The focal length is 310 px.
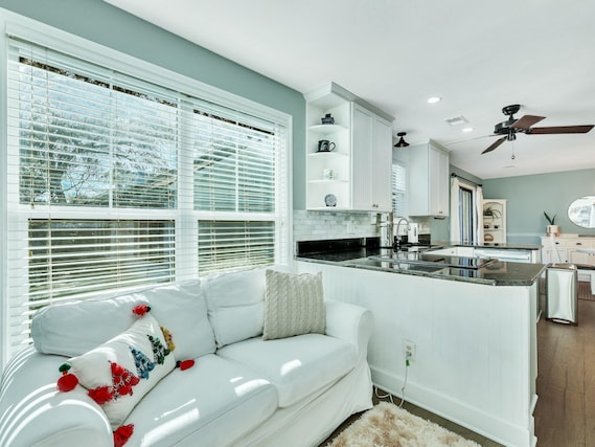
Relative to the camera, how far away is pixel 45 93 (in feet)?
5.34

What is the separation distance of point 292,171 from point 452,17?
1623 mm

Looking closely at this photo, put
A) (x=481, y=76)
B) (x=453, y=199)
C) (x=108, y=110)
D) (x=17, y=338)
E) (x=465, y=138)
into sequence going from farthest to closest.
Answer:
(x=453, y=199) → (x=465, y=138) → (x=481, y=76) → (x=108, y=110) → (x=17, y=338)

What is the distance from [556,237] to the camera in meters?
6.88

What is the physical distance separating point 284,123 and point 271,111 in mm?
185

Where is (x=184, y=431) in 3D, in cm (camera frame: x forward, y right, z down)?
(111, -41, 76)

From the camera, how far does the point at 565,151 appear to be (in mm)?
5199

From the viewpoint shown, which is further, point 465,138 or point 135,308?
point 465,138

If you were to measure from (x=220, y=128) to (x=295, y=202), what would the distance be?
978 mm

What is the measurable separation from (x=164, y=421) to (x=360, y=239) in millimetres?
2985

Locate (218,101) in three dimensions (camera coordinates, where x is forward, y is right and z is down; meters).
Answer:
(2.38, -0.62, -0.95)

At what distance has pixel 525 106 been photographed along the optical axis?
10.7ft

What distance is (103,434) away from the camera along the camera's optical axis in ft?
3.05

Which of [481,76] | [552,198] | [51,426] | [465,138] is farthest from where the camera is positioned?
[552,198]

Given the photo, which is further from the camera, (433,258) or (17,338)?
(433,258)

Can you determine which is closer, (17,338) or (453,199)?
(17,338)

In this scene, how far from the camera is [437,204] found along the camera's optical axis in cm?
467

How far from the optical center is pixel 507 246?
14.1 feet

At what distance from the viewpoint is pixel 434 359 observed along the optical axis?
6.63ft

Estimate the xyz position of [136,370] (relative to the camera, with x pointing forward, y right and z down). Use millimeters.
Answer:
(1270, -674, 612)

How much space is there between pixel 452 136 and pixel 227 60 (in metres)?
3.36

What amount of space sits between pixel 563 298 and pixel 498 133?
2.26 meters

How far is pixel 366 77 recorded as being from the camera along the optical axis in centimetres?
271
